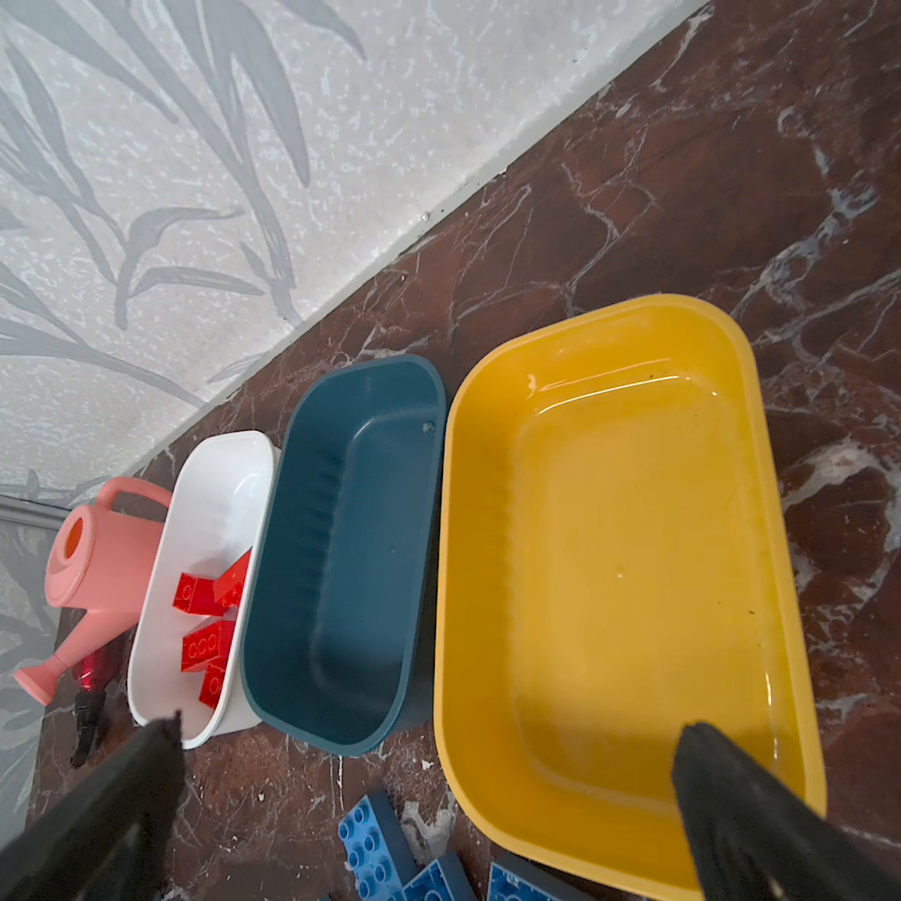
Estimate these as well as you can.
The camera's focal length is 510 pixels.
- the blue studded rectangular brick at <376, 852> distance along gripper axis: 11.7 cm
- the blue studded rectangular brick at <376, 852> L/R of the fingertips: left
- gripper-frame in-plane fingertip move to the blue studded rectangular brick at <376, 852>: left 2.5 cm, down 26.4 cm
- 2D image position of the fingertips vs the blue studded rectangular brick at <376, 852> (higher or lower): higher
